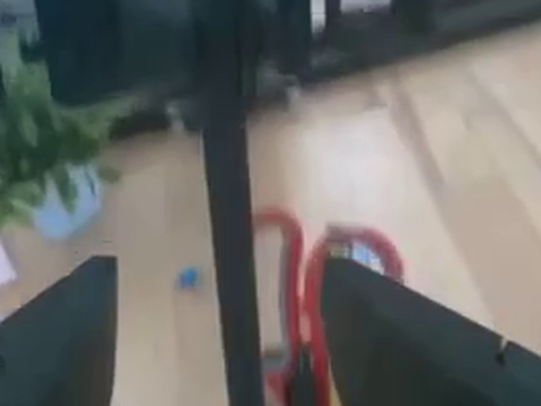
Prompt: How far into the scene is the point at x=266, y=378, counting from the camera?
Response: Around 282 mm

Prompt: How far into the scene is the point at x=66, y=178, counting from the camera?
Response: Around 475 mm

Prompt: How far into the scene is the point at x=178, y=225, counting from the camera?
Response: Around 520 mm

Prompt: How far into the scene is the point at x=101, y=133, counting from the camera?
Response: Around 487 mm

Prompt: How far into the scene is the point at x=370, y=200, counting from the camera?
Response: Around 494 mm

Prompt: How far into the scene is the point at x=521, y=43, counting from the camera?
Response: Around 590 mm

